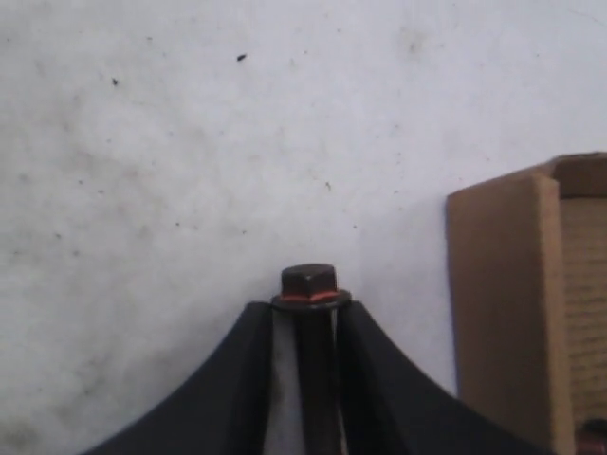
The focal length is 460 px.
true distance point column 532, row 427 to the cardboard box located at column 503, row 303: 29mm
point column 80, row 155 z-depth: 114mm
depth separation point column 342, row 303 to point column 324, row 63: 26mm
